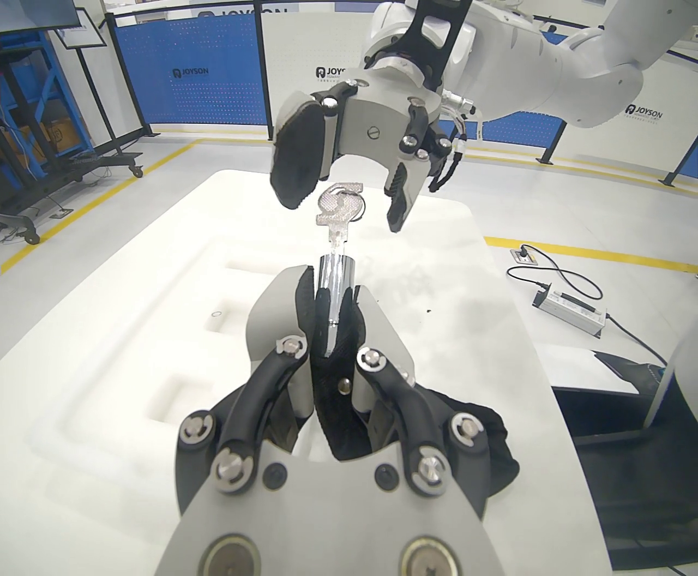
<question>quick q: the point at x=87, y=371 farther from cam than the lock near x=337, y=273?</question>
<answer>yes</answer>
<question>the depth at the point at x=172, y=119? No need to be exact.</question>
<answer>~113 inches</answer>
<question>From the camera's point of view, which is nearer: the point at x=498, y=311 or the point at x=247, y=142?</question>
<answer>the point at x=498, y=311</answer>
